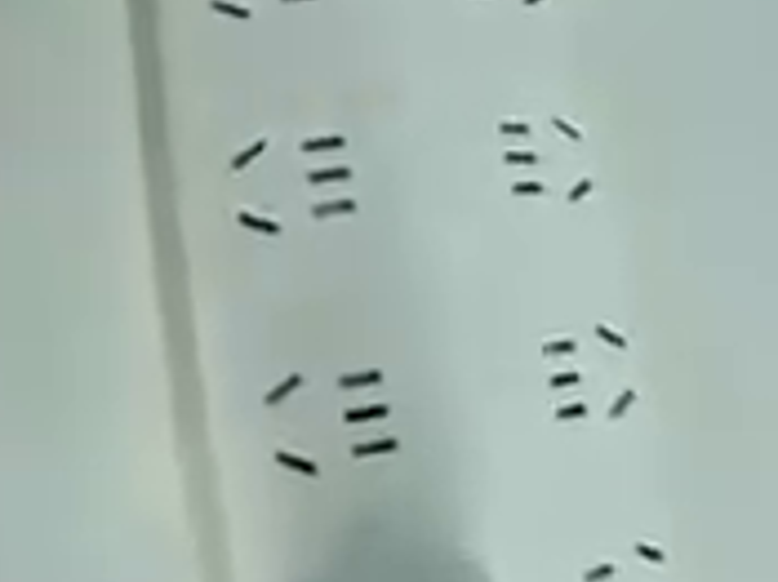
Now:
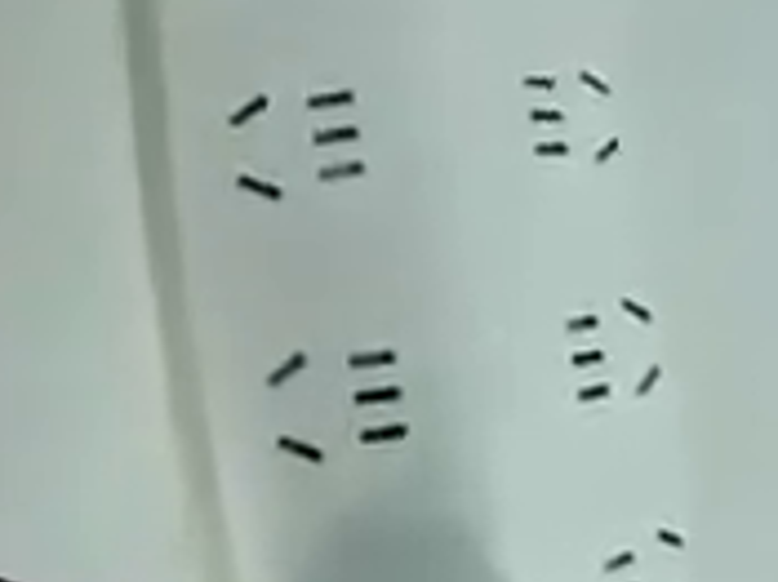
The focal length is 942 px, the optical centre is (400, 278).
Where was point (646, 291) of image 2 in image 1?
[620, 319]
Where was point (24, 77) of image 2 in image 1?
[42, 128]
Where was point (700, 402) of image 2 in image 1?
[676, 424]
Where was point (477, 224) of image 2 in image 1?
[458, 255]
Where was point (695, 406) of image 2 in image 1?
[672, 428]
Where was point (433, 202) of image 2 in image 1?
[417, 234]
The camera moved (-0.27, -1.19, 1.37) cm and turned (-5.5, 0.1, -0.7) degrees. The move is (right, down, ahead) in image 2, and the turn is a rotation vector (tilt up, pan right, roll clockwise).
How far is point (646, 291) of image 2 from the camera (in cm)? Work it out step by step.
Match in image 1: (620, 319)
Lens distortion: small
Corrected for the turn = (620, 319) rotated by (5.5, -0.1, 0.7) degrees = (618, 231)
Parallax in y = 231 - 291 = -60 px
Pixels from centre = 231 - 278 = -47 px
Depth = (focal length * move down - pixels from centre * move ahead) / parallax = (942 * (-1.19) - (-47) * 1.37) / (-60) = (-1120.98 - (-64.39)) / (-60) = -1056.59 / (-60) = 17.6 cm
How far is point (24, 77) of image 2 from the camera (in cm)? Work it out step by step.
Match in image 1: (42, 128)
Lens distortion: too large to triangulate
Depth by eye ≈ 17.5 cm
